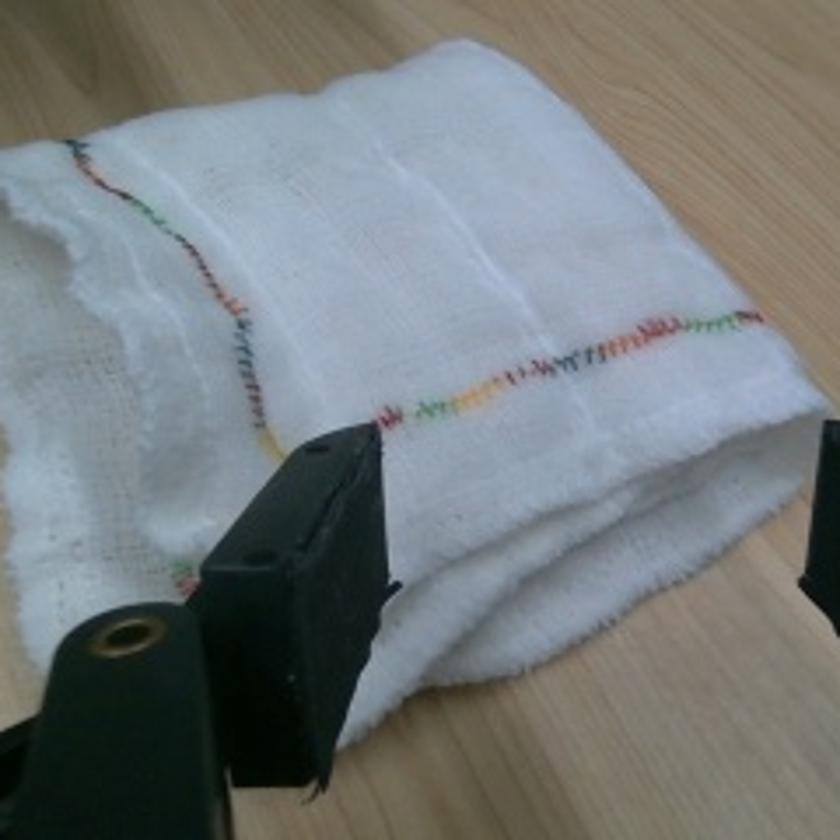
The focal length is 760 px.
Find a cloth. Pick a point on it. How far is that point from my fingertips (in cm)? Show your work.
Where the fingertips would meet: pixel (594, 464), depth ≈ 11.2 cm
Cloth: pixel (243, 274), depth ≈ 15.7 cm
Forward = object depth - fingertip depth = 15.7 - 11.2 = 4.5 cm
Right of the fingertips ≈ -6.9 cm
Down from the fingertips ≈ -3.6 cm
Straight-line distance = sqrt(forward^2 + right^2 + down^2) = sqrt(4.5^2 + (-6.9)^2 + (-3.6)^2) = 9.0 cm
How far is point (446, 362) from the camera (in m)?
0.159
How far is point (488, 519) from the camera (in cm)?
14.7
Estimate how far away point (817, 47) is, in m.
0.295
